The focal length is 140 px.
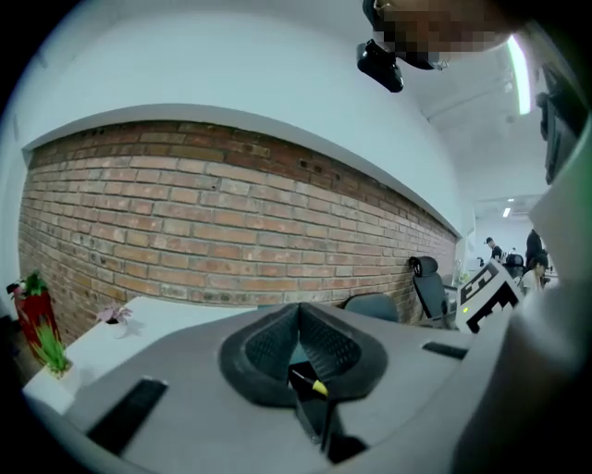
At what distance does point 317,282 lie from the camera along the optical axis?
0.598 meters

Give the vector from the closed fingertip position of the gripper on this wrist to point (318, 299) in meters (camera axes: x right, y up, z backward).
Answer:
(0.088, -0.236, -0.489)

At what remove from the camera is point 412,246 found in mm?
924

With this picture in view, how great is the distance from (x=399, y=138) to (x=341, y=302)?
1.074 m

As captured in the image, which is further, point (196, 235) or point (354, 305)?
point (354, 305)

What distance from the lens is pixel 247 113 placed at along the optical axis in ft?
1.165

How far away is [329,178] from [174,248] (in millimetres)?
703

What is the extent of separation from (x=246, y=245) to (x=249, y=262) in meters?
0.062

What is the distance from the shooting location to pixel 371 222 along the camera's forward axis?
72.7 centimetres

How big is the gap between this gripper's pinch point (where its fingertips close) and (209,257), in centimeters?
46.0

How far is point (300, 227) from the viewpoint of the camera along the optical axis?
0.569 m

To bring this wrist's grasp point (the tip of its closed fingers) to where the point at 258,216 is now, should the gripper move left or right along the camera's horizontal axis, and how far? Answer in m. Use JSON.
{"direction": "left", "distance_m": 0.153}

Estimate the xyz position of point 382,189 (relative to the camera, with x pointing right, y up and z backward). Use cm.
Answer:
(53.2, 29.3, -77.2)

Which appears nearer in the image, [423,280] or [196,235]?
[196,235]

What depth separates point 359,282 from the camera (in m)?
0.693

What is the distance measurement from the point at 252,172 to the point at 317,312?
0.537 meters

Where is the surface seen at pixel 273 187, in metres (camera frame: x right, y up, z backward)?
(-0.095, 0.191, -0.527)

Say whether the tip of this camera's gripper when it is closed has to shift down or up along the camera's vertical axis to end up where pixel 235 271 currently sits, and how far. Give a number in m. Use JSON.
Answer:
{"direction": "down", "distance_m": 0.076}

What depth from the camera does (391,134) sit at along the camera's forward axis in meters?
0.648

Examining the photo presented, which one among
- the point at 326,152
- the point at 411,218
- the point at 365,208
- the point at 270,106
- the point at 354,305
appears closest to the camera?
the point at 270,106

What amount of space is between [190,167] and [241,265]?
41.6 centimetres

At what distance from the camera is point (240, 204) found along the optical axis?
1.581 feet

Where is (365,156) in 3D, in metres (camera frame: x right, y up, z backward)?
(0.305, 0.353, -0.537)

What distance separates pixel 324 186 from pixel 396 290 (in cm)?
87.8

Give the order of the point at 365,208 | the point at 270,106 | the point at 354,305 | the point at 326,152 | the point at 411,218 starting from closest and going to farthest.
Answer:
the point at 270,106
the point at 326,152
the point at 354,305
the point at 365,208
the point at 411,218

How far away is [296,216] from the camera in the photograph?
22.19 inches
